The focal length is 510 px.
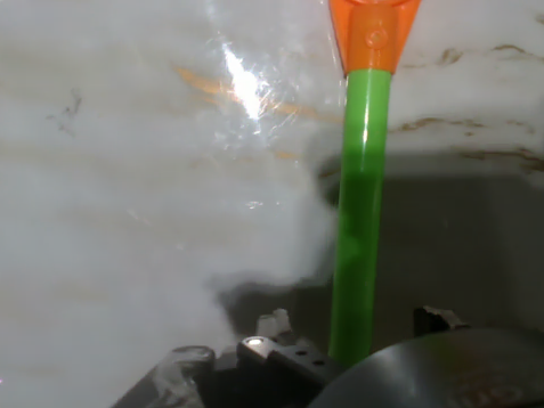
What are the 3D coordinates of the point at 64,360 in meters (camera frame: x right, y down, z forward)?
(-0.110, 0.083, 0.273)

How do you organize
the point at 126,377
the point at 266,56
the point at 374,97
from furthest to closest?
the point at 126,377
the point at 266,56
the point at 374,97

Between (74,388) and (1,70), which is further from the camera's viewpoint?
(74,388)

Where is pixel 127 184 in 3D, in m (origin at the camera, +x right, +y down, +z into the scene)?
(-0.073, -0.010, 0.260)

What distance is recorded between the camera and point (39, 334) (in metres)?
0.271

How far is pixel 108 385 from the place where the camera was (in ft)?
0.899

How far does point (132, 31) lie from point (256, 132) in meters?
0.077

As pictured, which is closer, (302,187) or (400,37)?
(400,37)

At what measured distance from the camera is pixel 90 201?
26.2 centimetres

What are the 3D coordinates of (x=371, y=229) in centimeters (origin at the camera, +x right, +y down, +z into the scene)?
(4.6, 1.2, 23.9)

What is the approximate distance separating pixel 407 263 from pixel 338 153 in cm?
6.6

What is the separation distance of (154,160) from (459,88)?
0.500ft

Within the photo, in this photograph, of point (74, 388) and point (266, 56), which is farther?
point (74, 388)

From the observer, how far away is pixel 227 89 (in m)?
0.253

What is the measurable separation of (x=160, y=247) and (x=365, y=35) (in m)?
0.142

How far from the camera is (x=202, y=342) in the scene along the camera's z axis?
0.270 m

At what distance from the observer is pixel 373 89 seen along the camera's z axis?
22.8 cm

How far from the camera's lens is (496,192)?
0.839 feet

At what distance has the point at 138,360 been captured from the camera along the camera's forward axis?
27.2 cm

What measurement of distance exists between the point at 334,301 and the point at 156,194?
4.07 inches

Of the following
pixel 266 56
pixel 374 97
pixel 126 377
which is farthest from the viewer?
pixel 126 377

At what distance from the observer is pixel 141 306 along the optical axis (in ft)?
0.880

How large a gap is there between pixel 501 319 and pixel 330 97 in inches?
5.57
